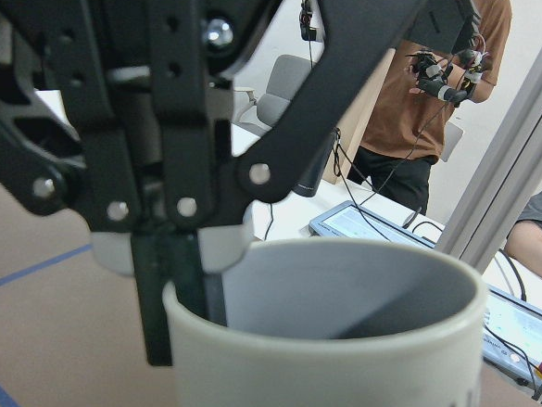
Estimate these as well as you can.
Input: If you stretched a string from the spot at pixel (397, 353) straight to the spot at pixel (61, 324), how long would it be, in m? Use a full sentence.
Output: The actual distance between the spot at pixel (397, 353) and the spot at pixel (61, 324) is close to 0.440 metres.
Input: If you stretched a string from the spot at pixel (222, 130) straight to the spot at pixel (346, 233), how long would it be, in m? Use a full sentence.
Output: The actual distance between the spot at pixel (222, 130) and the spot at pixel (346, 233) is close to 0.857 metres.
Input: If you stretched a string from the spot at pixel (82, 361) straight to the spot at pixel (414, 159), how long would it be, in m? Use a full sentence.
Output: The actual distance between the spot at pixel (82, 361) and the spot at pixel (414, 159) is close to 1.336 metres.
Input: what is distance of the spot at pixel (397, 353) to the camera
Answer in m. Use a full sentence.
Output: The camera is separated from the spot at pixel (397, 353) by 0.081 metres.
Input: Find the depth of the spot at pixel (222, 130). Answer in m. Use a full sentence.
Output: The camera is separated from the spot at pixel (222, 130) by 0.109 metres.
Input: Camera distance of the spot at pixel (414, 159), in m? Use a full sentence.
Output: As far as I can tell, the spot at pixel (414, 159) is 1.512 metres from the camera.
